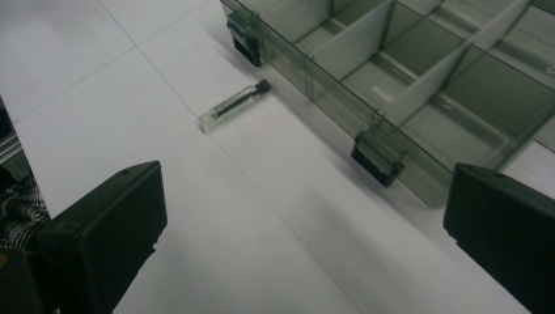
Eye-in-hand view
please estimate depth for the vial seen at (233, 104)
The camera is 18.6 cm from the vial seen at (233, 104).

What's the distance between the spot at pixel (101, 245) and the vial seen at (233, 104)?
Around 13.7 cm.

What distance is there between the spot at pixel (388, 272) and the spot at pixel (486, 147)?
It's about 9.0 cm.

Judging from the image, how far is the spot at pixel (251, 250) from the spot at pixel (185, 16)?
It comes to 19.9 cm.

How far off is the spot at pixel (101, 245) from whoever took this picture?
Depth: 6.0 cm.

